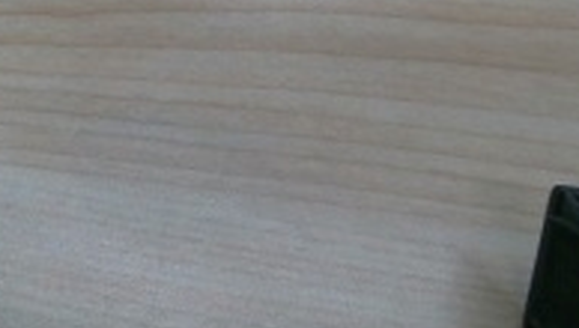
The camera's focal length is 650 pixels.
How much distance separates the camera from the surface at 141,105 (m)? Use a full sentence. Relative to the camera, the surface at 141,105 sits at a depth of 0.112 meters.
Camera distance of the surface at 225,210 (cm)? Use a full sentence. From where the picture was taken, the surface at 225,210 is about 10.5 centimeters away.
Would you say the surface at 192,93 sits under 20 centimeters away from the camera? yes
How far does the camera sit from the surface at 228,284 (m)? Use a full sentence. The surface at 228,284 appears at a camera distance of 0.100 meters.
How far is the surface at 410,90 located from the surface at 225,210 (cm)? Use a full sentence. Between the surface at 410,90 and the surface at 225,210, the distance is 4.0 centimeters.
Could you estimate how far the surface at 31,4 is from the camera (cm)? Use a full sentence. The surface at 31,4 lies at roughly 11.9 centimeters from the camera.
